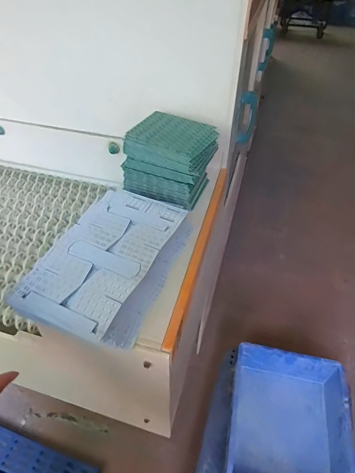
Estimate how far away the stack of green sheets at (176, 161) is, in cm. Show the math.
Endpoints: (122, 144), (206, 169)
Physical size ≈ 16.0 cm
Size in the image = √((206 - 122)² + (169 - 144)²) = 88 px
Focal length ≈ 320 px
Distance = focal length · physical size / size in the image = 320 · 16.0 / 88 = 58.2 cm
